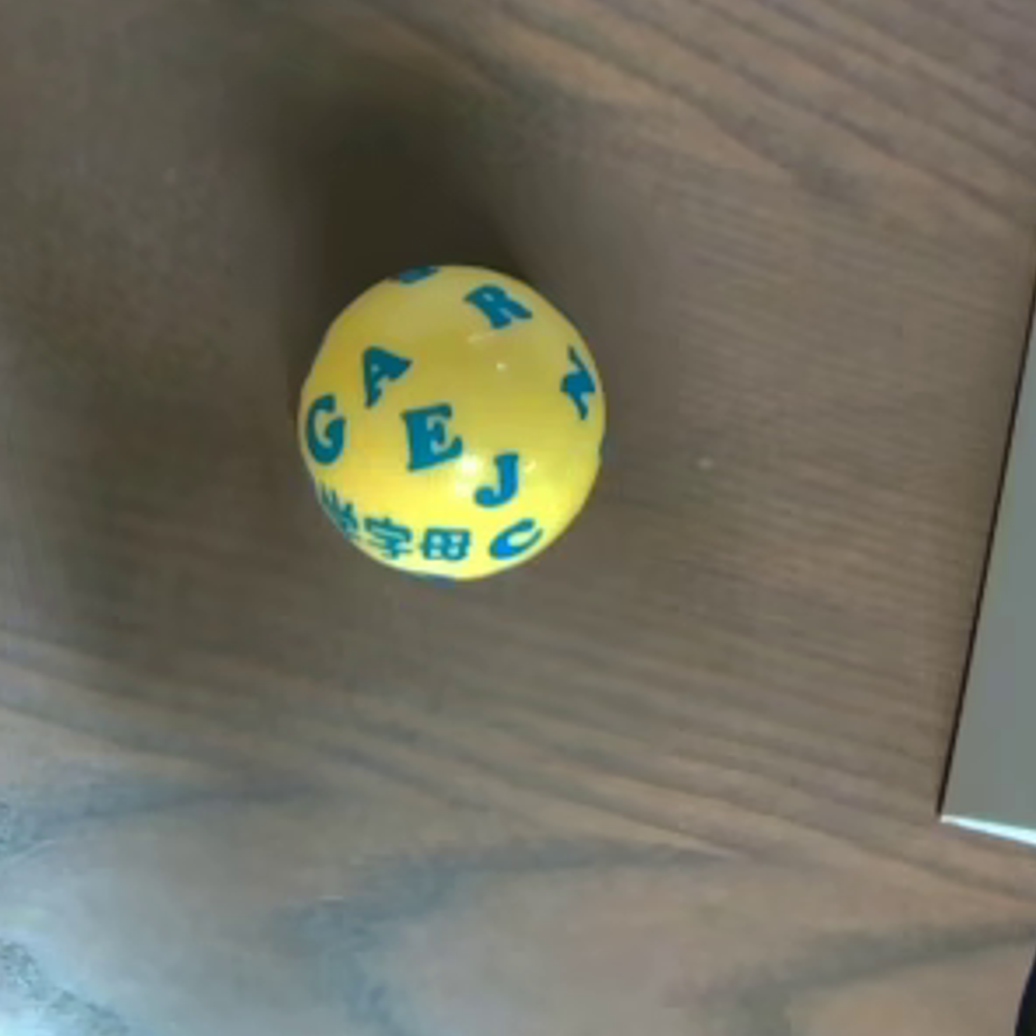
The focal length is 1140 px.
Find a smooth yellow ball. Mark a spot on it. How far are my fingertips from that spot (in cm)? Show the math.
Where the fingertips would meet: at (450, 978), depth ≈ 9.5 cm
Smooth yellow ball: at (449, 397), depth ≈ 21.6 cm
Ahead = object depth - fingertip depth = 21.6 - 9.5 = 12.1 cm
Right of the fingertips ≈ -0.1 cm
Down from the fingertips ≈ -6.8 cm
Distance = √(ahead² + right² + down²) = √(12.1² + (-0.1)² + (-6.8)²) = 13.9 cm
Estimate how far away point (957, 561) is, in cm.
31.6
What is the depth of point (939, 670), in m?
0.311
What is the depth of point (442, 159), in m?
0.288
